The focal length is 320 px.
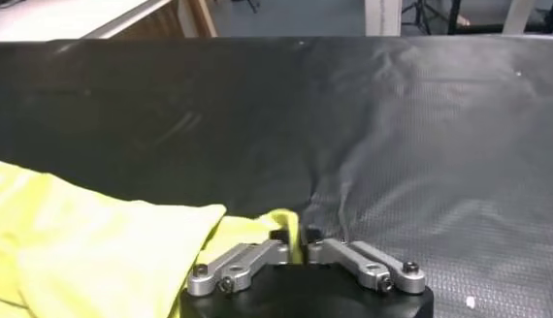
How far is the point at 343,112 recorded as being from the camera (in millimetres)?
355

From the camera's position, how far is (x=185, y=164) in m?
0.34

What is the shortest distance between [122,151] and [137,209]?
0.453 feet

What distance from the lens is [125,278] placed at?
21.3 cm

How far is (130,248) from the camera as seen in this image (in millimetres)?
232

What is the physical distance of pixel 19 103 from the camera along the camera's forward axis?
532mm

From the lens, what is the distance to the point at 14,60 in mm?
703

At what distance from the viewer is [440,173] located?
269 millimetres

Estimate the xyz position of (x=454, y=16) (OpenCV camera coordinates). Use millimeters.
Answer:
(1045, -834, 1850)

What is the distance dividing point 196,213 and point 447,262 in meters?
0.19

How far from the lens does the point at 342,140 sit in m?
0.32

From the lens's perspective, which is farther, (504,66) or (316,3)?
(316,3)

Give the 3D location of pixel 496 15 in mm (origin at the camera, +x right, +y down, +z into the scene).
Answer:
(1523, -998, 2178)

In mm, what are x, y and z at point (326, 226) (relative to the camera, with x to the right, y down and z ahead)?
(40, 53, 253)

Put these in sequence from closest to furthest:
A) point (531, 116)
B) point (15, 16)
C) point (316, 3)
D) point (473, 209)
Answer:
point (473, 209), point (531, 116), point (15, 16), point (316, 3)

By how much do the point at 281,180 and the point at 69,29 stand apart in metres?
0.87

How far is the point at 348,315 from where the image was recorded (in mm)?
133

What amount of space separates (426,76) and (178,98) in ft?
1.06

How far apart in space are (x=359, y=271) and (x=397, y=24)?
3.528 ft

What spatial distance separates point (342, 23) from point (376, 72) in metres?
2.44

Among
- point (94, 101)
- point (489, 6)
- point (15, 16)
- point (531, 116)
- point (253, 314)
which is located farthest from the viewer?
point (489, 6)

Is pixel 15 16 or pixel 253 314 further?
pixel 15 16
